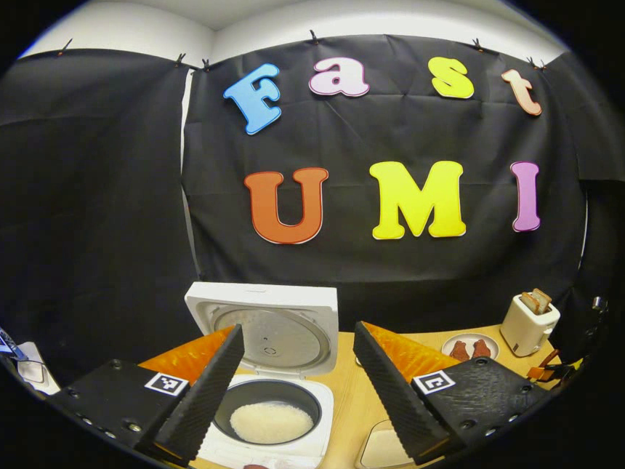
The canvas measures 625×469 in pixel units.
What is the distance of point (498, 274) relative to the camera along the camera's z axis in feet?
2.159

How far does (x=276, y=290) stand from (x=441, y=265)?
0.668 m

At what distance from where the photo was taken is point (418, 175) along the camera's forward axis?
0.732 metres

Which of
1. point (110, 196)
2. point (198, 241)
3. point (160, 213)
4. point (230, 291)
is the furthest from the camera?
point (198, 241)

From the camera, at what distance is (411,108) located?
68.6cm

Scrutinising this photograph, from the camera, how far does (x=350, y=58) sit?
2.206ft

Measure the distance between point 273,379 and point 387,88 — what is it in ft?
3.508

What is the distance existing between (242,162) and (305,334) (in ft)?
2.587

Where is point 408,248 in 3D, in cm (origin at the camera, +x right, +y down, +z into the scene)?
(34.1, 5.8, 77.2)

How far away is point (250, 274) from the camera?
894 mm

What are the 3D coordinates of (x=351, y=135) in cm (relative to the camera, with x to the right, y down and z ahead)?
(14.3, -40.1, 75.7)

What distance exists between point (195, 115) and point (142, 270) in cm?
81.0

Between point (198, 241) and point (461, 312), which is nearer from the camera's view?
point (461, 312)

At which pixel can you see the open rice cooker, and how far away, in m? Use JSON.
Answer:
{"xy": [270, 369], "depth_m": 0.377}

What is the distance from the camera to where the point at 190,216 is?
0.918 m

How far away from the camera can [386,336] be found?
125 millimetres

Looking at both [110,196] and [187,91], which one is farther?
[187,91]

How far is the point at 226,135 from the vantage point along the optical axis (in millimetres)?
857
